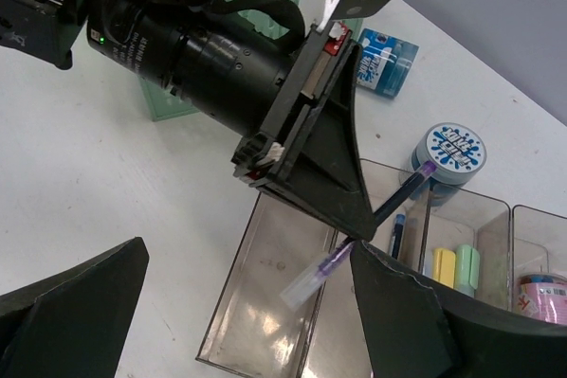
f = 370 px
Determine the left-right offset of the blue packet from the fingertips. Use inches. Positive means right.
5.8

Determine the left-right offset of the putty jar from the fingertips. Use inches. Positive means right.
7.6

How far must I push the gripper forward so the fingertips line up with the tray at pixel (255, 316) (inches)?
2.5

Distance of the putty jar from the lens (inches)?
14.6

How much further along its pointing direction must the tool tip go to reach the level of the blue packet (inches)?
13.0

